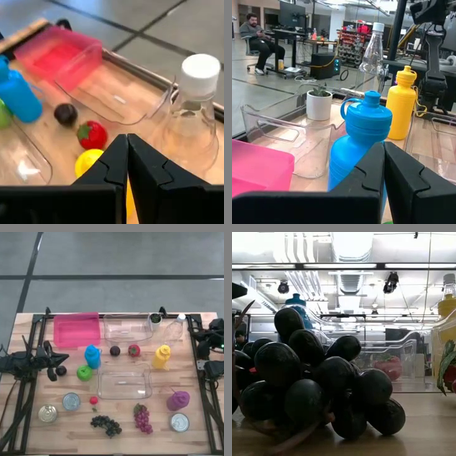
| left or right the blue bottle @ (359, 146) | left |
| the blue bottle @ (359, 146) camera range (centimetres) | 19 |
